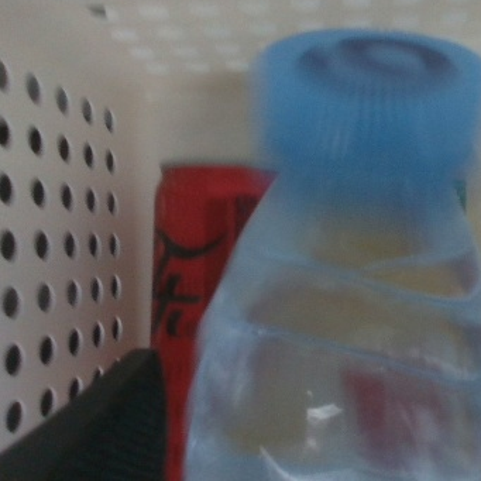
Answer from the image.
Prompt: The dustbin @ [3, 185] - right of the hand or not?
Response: no

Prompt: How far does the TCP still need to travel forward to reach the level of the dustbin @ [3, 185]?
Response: 6.7 centimetres

